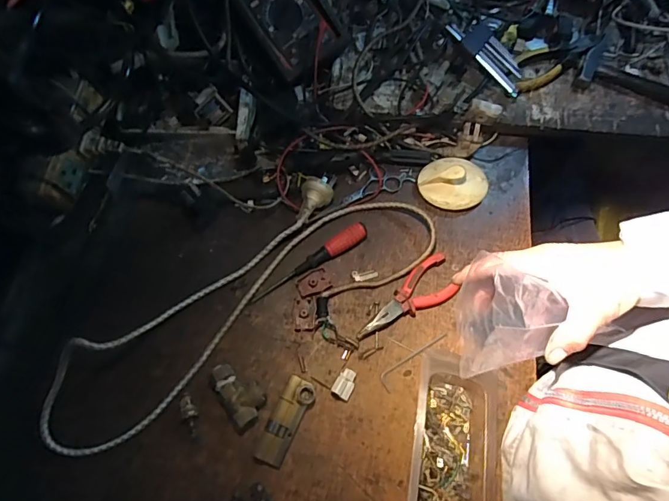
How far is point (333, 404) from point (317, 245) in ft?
0.62

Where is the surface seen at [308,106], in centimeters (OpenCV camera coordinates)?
(-3.5, -19.0, 60.4)

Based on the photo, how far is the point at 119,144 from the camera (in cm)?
47.9

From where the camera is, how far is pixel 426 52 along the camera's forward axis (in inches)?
25.42

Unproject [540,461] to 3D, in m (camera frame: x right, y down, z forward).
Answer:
(0.167, 0.171, 0.371)

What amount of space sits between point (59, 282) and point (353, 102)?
42.1 centimetres

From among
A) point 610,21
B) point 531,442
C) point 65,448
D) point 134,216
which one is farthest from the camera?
point 610,21

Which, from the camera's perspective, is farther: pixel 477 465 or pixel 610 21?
pixel 610 21

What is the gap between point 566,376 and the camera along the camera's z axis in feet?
1.31

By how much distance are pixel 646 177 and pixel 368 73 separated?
31.44 inches

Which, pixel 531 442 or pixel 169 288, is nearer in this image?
pixel 531 442

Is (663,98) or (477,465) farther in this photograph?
(663,98)

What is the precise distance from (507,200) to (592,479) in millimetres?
363

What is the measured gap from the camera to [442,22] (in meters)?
0.66

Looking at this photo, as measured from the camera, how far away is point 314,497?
47.0 centimetres

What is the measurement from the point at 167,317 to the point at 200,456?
0.15m

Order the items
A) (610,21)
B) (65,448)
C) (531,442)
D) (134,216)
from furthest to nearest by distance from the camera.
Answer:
(610,21)
(134,216)
(65,448)
(531,442)

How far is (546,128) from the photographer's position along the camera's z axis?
0.61m

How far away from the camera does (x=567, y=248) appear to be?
1.320 feet

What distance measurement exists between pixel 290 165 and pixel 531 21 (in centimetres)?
40.6

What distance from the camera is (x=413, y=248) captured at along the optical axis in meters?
0.58

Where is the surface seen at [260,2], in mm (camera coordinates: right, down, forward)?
(-94, -315, 581)

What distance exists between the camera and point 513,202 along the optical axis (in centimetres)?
60.4
